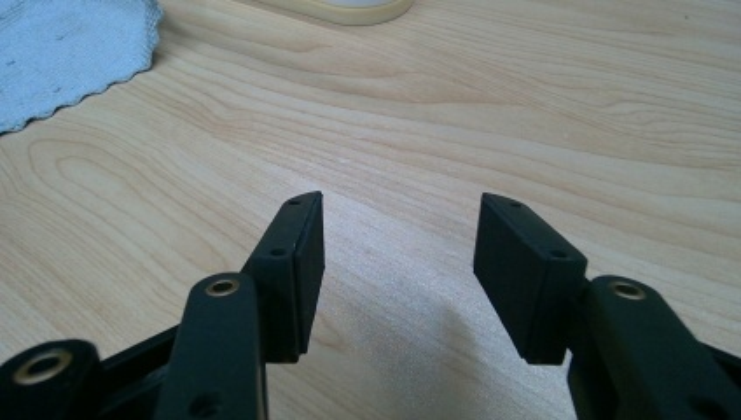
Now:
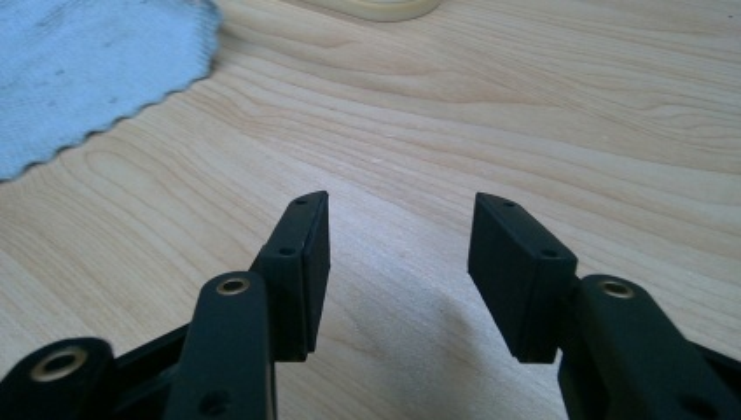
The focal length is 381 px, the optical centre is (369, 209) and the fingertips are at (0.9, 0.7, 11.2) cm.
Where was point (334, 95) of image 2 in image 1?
[304, 98]
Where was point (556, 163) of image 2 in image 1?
[518, 160]
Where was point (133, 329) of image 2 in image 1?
[103, 331]
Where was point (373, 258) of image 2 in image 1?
[339, 255]
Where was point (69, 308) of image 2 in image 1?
[38, 313]
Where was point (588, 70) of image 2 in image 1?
[550, 70]
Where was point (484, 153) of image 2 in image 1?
[449, 151]
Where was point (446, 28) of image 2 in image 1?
[417, 32]
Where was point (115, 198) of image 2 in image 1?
[87, 203]
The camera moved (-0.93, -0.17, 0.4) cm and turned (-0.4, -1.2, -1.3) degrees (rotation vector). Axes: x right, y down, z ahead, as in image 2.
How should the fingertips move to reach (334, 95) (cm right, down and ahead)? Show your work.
Match in image 1: (304, 98)
Lens distortion: small
Corrected for the turn = (304, 98) rotated by (0.4, 1.2, 1.3) degrees = (315, 94)
Parallax in x = 315 - 334 = -19 px
Pixels from centre = 315 - 369 = -54 px
Depth = (focal length * move right - pixels from centre * move ahead) / parallax = (381 * (-0.93) - (-54) * 0.4) / (-19) = (-354.33 - (-21.6)) / (-19) = -332.73 / (-19) = 17.5 cm
Right of the camera = (x - centre x) * depth / focal length = (334 - 369) * 17.5 / 381 = -1.6 cm
Down from the camera = (y - centre y) * depth / focal length = (95 - 209) * 17.5 / 381 = -5.2 cm
Offset = (right, down, depth) - fingertips = (-1.6, -5.2, 17.5) - (0.9, 0.7, 11.2) = (-2.5, -5.9, 6.3) cm
Between the fingers? no
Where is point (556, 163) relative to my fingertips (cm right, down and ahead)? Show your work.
Match in image 1: (518, 160)
Lens distortion: small
Corrected for the turn = (518, 160) rotated by (0.4, 1.2, 1.3) degrees = (529, 160)
Parallax in x = 529 - 556 = -27 px
Pixels from centre = 529 - 369 = 160 px
Depth = (focal length * move right - pixels from centre * move ahead) / parallax = (381 * (-0.93) - 160 * 0.4) / (-27) = (-354.33 - 64) / (-27) = -418.33 / (-27) = 15.5 cm
Right of the camera = (x - centre x) * depth / focal length = (556 - 369) * 15.5 / 381 = 7.6 cm
Down from the camera = (y - centre y) * depth / focal length = (163 - 209) * 15.5 / 381 = -1.9 cm
Offset = (right, down, depth) - fingertips = (7.6, -1.9, 15.5) - (0.9, 0.7, 11.2) = (6.7, -2.6, 4.3) cm
Between the fingers? no
